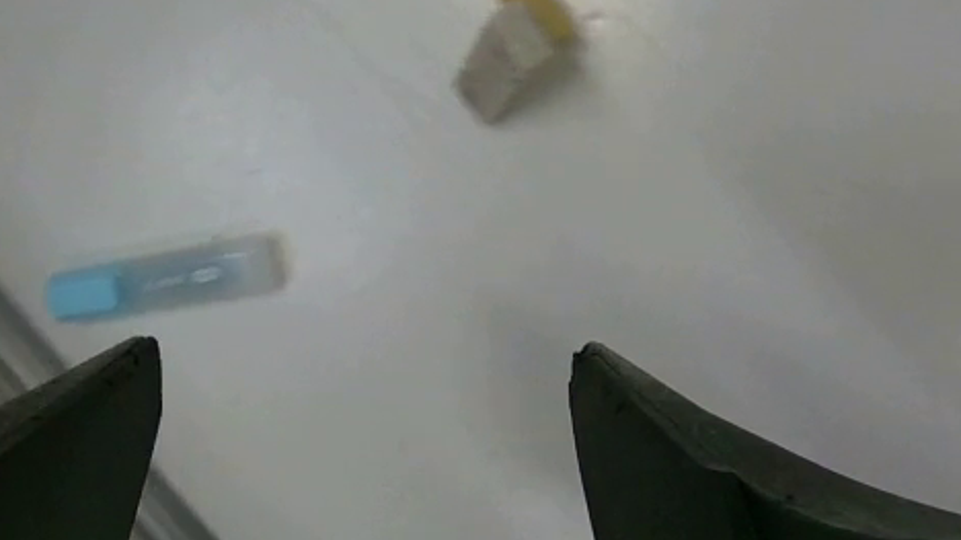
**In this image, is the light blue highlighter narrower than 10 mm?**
Nope.

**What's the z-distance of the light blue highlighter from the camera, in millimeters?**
335 mm.

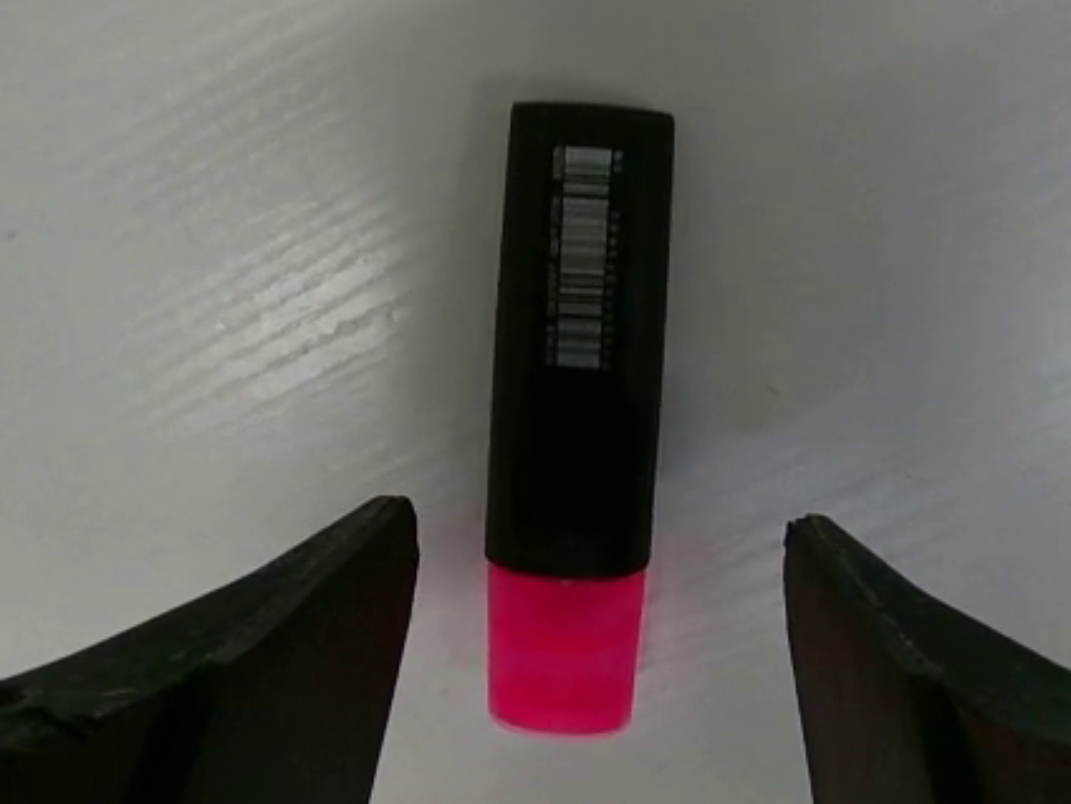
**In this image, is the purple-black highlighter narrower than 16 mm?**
Nope.

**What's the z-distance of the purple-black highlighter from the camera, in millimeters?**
152 mm.

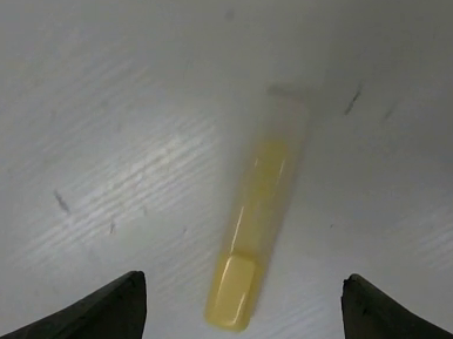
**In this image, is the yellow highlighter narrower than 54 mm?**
Yep.

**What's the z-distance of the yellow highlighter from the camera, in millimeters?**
217 mm.

